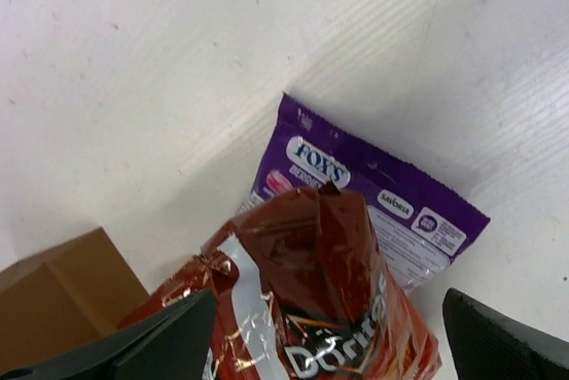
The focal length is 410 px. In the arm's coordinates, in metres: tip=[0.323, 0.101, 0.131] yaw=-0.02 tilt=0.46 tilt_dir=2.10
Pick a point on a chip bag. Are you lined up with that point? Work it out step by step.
Chip bag: at (323, 346)
Going straight down, the gripper lands at: (326, 293)
Gap right in the image ~ 0.001 m
Gap up in the image ~ -0.017 m
Image right, in the arm's axes = (cos(yaw), sin(yaw)) = (cos(-0.02), sin(-0.02)) = (1.000, -0.020)
Image up, in the arm's axes = (-sin(yaw), cos(yaw)) = (0.020, 1.000)
Move = gap right * image right + gap up * image up = 0.001 * (1.000, -0.020) + (-0.017) * (0.020, 1.000) = (0.001, -0.017) m
Goal = tip + move = (0.323, 0.101) + (0.001, -0.017) = (0.324, 0.084) m
Distance to move = sqrt(0.001**2 + (-0.017)**2) = 0.017 m
Lined up (within 0.02 m)? 0.017 < 0.02, so yes
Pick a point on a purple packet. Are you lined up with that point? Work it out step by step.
Purple packet: at (423, 222)
Going straight down, the gripper lands at: (326, 293)
Gap right in the image ~ 0.031 m
Gap up in the image ~ -0.012 m, ignoring height (the point only appears above the landing spot because of the viewpoint)
Image right, in the arm's axes = (cos(yaw), sin(yaw)) = (cos(-0.02), sin(-0.02)) = (1.000, -0.020)
Image up, in the arm's axes = (-sin(yaw), cos(yaw)) = (0.020, 1.000)
Move = gap right * image right + gap up * image up = 0.031 * (1.000, -0.020) + (-0.012) * (0.020, 1.000) = (0.031, -0.013) m
Goal = tip + move = (0.323, 0.101) + (0.031, -0.013) = (0.354, 0.088) m
Distance to move = sqrt(0.031**2 + (-0.013)**2) = 0.034 m
Lined up (within 0.02 m)? 0.034 >= 0.02, so no
